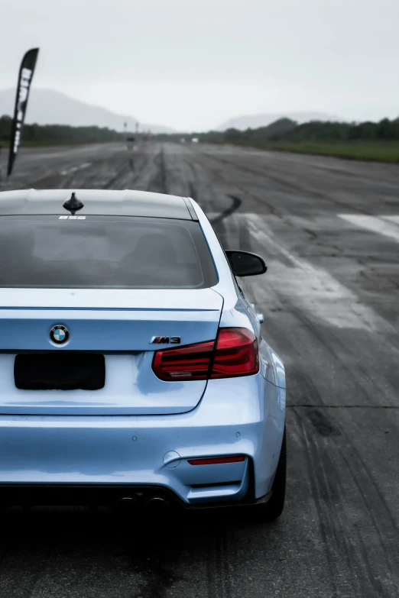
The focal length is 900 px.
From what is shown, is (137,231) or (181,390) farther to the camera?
(137,231)

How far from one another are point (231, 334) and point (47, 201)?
160 cm

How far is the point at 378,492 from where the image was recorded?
4.59 metres

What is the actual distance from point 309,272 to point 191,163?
1237 inches

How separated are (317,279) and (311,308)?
6.49 ft

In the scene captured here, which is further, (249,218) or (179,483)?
(249,218)

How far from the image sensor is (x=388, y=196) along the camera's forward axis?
26219 millimetres

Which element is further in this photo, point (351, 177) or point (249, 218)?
point (351, 177)

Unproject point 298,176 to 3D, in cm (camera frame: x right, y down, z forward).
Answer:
(380, -470, 3462)

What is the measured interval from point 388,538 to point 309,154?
6038 centimetres

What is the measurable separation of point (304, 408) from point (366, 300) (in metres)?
4.34

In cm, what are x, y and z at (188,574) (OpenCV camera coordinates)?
(-5, 113, 369)

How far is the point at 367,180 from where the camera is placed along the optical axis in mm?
33250

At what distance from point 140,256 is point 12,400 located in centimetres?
106

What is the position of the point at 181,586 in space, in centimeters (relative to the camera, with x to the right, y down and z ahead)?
(-7, 114, 358)

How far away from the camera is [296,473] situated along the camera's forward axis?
485 centimetres

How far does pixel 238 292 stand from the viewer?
407 centimetres

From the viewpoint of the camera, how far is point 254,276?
11586 millimetres

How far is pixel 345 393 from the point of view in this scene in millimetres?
6453

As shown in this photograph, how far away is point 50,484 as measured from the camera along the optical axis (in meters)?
3.43

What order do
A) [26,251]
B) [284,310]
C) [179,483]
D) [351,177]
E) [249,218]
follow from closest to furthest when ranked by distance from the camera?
[179,483] < [26,251] < [284,310] < [249,218] < [351,177]

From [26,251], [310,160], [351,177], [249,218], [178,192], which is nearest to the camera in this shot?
[26,251]

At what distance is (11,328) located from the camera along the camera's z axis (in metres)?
3.43
